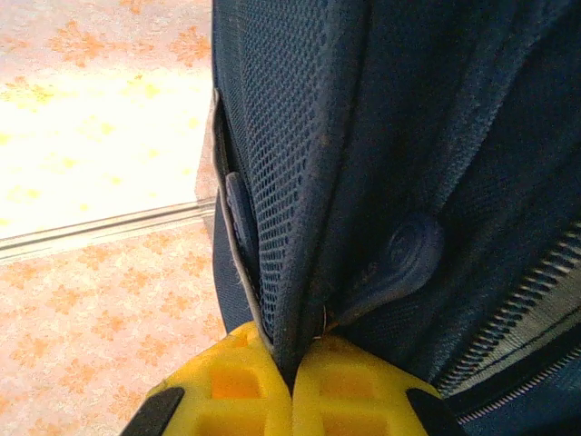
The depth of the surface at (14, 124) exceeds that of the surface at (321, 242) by 37.7 cm.
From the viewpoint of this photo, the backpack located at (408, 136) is 6.5 cm away.
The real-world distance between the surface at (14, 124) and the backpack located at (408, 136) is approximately 54.2 cm.
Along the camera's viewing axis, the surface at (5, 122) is 43.5 cm out.
